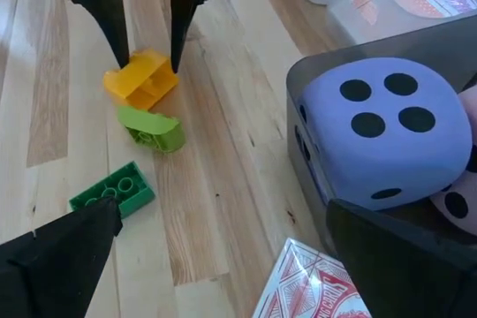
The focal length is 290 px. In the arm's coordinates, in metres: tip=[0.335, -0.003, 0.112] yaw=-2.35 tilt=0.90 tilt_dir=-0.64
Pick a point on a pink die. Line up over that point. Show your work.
Pink die: pixel (456, 201)
Where the gripper would land: (238, 268)
Offset right in the picture ≈ 0.142 m
Offset up in the picture ≈ 0.031 m
Picture right, in the arm's axes = (cos(yaw), sin(yaw)) = (cos(-2.35), sin(-2.35)) = (-0.703, -0.711)
Picture up, in the arm's axes = (-sin(yaw), cos(yaw)) = (0.711, -0.703)
Move = offset right × picture right + offset up × picture up = 0.142 × (-0.703, -0.711) + 0.031 × (0.711, -0.703) = (-0.078, -0.123) m
New position = tip + move = (0.335, -0.003) + (-0.078, -0.123) = (0.257, -0.126) m
Length of the move = √((-0.078)² + (-0.123)²) = 0.146 m
Lined up already (within 0.02 m)? 0.146 ≥ 0.02, so no
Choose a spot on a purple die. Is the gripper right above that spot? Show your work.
Purple die: pixel (382, 109)
Where the gripper would land: (238, 268)
Offset right in the picture ≈ 0.091 m
Offset up in the picture ≈ 0.070 m
Picture right, in the arm's axes = (cos(yaw), sin(yaw)) = (cos(-2.35), sin(-2.35)) = (-0.703, -0.711)
Picture up, in the arm's axes = (-sin(yaw), cos(yaw)) = (0.711, -0.703)
Move = offset right × picture right + offset up × picture up = 0.091 × (-0.703, -0.711) + 0.070 × (0.711, -0.703) = (-0.014, -0.114) m
New position = tip + move = (0.335, -0.003) + (-0.014, -0.114) = (0.321, -0.117) m
Length of the move = √((-0.014)² + (-0.114)²) = 0.115 m
Lined up (within 0.02 m)? 0.115 ≥ 0.02, so no
